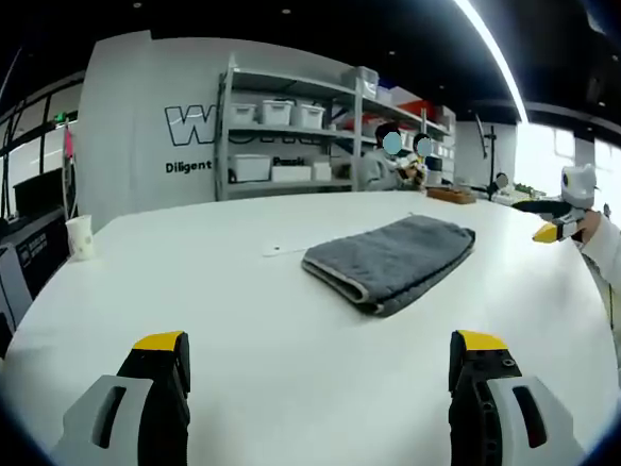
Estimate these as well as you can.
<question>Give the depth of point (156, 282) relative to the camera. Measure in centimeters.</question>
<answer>26.3 centimeters from the camera.</answer>
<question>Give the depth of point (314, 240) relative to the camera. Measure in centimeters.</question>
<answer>44.7 centimeters from the camera.</answer>
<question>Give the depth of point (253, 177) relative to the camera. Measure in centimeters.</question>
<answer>222.9 centimeters from the camera.</answer>
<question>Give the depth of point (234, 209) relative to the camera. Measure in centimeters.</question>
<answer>75.9 centimeters from the camera.</answer>
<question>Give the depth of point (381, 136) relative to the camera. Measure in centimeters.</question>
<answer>175.5 centimeters from the camera.</answer>
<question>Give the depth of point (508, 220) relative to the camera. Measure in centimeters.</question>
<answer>75.3 centimeters from the camera.</answer>
